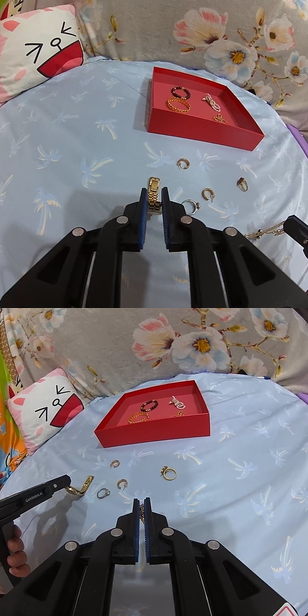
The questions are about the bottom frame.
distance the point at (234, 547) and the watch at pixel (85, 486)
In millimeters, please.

approx 256 millimeters

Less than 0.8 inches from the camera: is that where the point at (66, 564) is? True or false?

False.

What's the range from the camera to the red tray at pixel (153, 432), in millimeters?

That's 283 millimeters.

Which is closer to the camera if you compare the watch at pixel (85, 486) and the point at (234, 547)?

The point at (234, 547).

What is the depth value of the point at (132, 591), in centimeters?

About 11 centimeters.

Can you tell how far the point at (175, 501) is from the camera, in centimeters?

Estimated at 19 centimeters.

